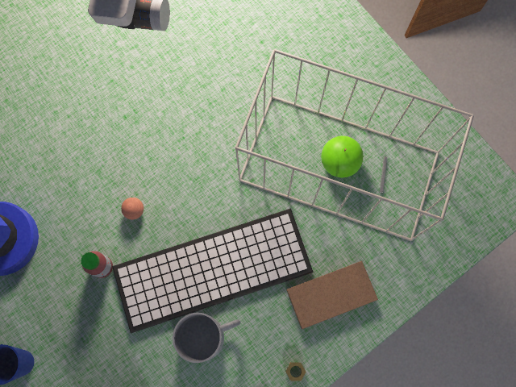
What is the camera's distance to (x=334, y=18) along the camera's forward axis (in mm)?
1288

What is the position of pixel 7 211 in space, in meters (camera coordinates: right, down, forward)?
(-0.475, 0.034, 1.150)

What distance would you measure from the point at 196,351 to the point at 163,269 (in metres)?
0.162

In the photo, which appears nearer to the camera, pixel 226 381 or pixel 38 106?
pixel 226 381

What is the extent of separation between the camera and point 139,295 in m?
1.130

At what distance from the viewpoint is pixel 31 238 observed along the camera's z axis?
113.9 centimetres

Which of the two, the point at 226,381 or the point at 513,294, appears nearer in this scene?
the point at 226,381

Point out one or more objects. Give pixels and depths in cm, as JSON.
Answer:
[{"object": "keyboard", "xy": [211, 270], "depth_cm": 114.1}, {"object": "cup", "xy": [12, 362], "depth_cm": 111.3}]

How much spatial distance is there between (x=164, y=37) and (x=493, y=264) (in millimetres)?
1276

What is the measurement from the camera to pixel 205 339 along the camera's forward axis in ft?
3.684

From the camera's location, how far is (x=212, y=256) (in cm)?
114.8

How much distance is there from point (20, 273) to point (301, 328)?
1.783 ft

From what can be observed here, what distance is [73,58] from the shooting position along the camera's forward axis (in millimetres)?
1265

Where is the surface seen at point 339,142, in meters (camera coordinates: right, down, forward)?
(0.155, -0.097, 1.146)

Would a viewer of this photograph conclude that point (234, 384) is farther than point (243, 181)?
No

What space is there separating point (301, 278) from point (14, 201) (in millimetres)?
581

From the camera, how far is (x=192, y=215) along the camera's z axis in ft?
3.885

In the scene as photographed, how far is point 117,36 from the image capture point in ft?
4.192
